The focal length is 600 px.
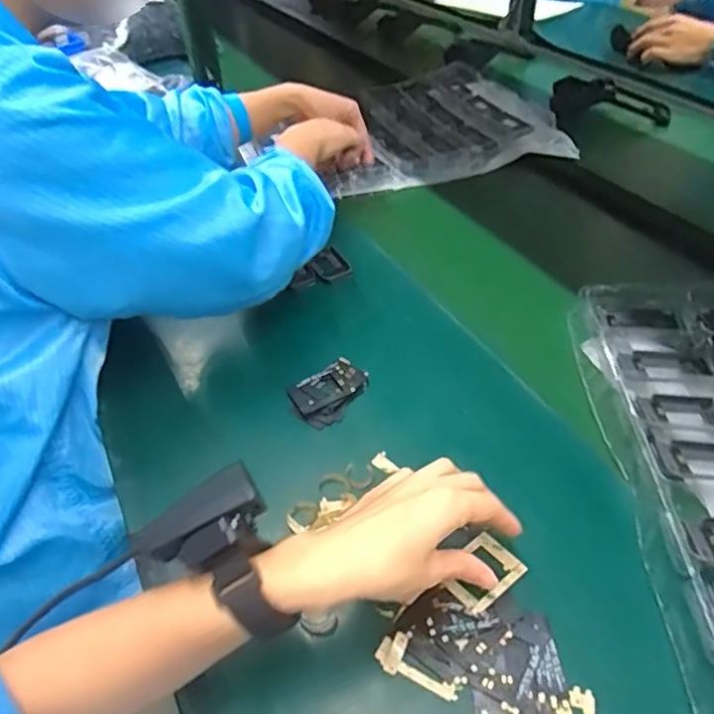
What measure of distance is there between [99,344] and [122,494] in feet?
0.487

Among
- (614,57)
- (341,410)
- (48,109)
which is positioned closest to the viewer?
(48,109)

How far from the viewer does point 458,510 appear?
0.354 m

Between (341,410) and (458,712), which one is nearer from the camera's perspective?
(458,712)

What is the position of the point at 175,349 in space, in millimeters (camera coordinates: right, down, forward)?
(-183, -6, 588)

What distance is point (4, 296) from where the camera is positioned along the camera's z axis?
0.435 m

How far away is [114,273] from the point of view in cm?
46.3

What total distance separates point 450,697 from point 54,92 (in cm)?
46.6

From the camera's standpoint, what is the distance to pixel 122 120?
439 mm

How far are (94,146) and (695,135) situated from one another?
36.41 inches

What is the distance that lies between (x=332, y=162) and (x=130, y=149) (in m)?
0.411

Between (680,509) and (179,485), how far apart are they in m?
0.384

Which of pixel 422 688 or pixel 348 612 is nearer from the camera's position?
pixel 422 688

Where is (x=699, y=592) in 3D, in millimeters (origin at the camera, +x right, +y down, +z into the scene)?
(207, 143, 364)

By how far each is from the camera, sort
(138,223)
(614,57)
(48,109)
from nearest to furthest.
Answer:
(48,109) < (138,223) < (614,57)

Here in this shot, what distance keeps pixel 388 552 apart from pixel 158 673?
0.142m

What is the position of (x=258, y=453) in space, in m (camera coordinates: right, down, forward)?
(-0.086, 0.084, 0.504)

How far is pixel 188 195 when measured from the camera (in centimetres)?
46.9

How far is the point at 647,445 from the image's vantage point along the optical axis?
478 mm

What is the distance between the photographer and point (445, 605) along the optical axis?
39.2cm

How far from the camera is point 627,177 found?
103.2cm

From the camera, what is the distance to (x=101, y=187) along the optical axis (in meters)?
0.426

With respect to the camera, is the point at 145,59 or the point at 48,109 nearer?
the point at 48,109
